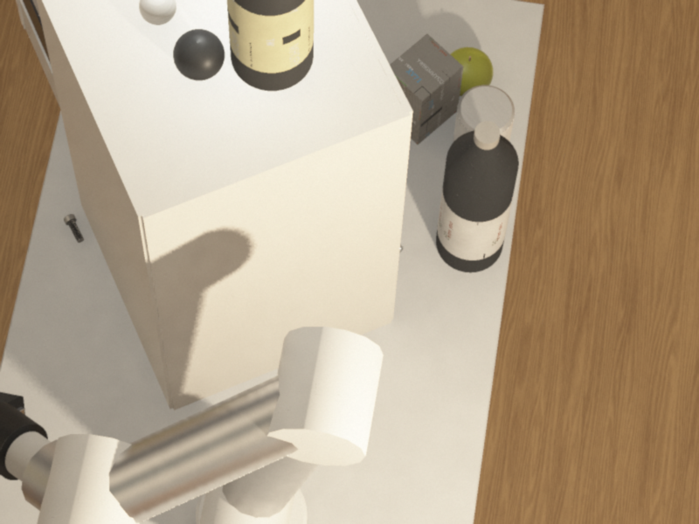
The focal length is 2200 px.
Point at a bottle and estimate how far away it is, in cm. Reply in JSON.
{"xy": [476, 198], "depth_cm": 264.1}
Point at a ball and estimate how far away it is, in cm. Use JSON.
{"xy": [198, 54], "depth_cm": 225.8}
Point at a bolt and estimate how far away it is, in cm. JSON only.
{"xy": [73, 227], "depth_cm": 284.6}
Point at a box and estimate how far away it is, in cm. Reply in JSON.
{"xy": [428, 85], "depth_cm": 281.2}
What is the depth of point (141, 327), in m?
2.701
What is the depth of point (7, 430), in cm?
233.6
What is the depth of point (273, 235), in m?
2.414
